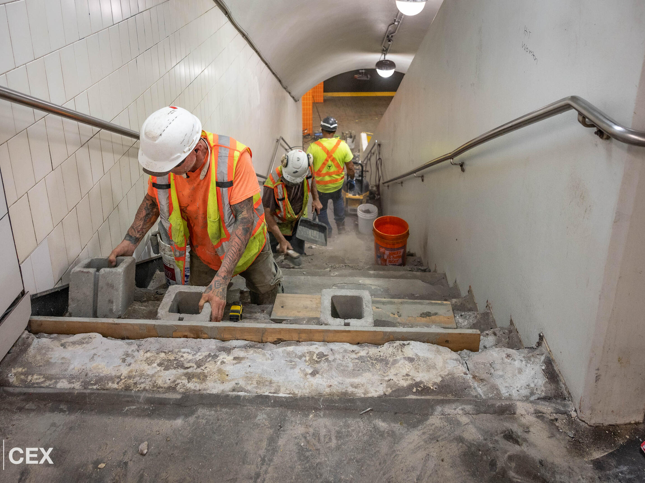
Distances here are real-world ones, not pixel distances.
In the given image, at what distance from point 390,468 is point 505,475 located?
416 millimetres

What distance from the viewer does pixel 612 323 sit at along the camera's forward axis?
1760 millimetres

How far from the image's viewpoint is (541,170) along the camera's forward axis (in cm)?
230

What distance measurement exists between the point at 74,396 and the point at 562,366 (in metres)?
2.12

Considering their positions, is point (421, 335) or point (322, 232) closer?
point (421, 335)

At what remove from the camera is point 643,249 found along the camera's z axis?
168 centimetres

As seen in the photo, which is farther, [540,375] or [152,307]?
[152,307]

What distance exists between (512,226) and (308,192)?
310cm

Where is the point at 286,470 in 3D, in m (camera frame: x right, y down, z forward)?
(-0.13, 0.85, 1.72)

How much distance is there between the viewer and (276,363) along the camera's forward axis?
7.06 feet

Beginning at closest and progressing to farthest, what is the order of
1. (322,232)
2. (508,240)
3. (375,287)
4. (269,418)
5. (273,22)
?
(269,418)
(508,240)
(375,287)
(322,232)
(273,22)

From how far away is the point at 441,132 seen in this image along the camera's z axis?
470 centimetres

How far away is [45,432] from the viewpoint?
1.84m

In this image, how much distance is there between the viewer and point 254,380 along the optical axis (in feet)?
6.77

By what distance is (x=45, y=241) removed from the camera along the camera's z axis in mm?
2370

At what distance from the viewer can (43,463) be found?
5.69ft

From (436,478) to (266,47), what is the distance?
736cm

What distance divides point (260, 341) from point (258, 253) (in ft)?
3.68

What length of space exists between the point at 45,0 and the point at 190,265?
1844 millimetres

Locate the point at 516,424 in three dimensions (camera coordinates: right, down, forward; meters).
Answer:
(0.78, 0.74, 1.89)

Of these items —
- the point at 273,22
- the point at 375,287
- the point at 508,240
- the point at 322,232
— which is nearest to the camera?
the point at 508,240

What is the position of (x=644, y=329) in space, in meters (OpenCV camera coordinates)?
(1.23, 0.34, 1.79)

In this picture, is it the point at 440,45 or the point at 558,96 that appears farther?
the point at 440,45
